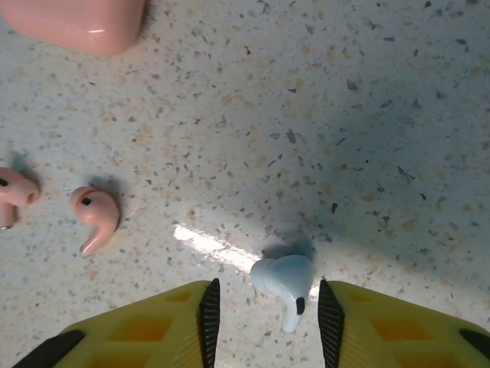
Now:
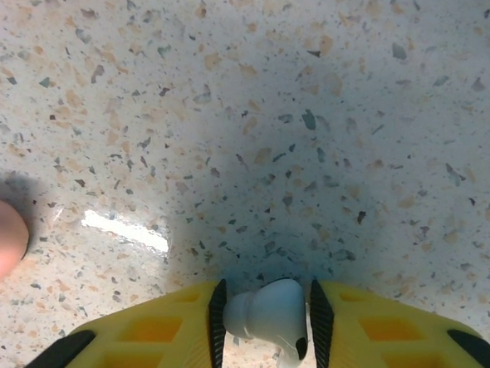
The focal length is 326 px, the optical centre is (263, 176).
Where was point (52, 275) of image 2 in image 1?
[132, 244]
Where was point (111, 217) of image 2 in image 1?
[166, 205]
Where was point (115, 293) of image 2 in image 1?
[168, 259]
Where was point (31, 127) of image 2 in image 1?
[123, 147]
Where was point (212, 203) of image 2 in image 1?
[229, 196]
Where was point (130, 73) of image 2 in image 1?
[178, 110]
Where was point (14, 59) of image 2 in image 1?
[115, 106]
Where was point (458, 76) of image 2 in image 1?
[399, 99]
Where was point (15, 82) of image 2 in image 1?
[115, 120]
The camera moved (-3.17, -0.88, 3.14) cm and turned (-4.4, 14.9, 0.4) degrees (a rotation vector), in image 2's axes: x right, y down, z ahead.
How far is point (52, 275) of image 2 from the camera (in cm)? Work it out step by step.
Match in image 1: (132, 244)
Lens distortion: small
Corrected for the turn = (132, 244) rotated by (4.4, -14.9, -0.4) degrees = (23, 228)
Parallax in y = 228 − 275 = -47 px
Pixels from centre = 228 − 176 = 52 px
Depth = (focal length × move down − pixels from centre × move ahead) / parallax = (326 × (-0.88) − 52 × 3.14) / (-47) = (-286.88 − 163.28) / (-47) = -450.16 / (-47) = 9.6 cm
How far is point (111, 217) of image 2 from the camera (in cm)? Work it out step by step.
Match in image 1: (166, 205)
Lens distortion: small
Corrected for the turn = (166, 205) rotated by (4.4, -14.9, -0.4) degrees = (64, 183)
Parallax in x = 64 − 111 = -47 px
Pixels from centre = 64 − 263 = -199 px
Depth = (focal length × move right − pixels from centre × move ahead) / parallax = (326 × (-3.17) − (-199) × 3.14) / (-47) = (-1033.42 − (-624.86)) / (-47) = -408.56 / (-47) = 8.7 cm
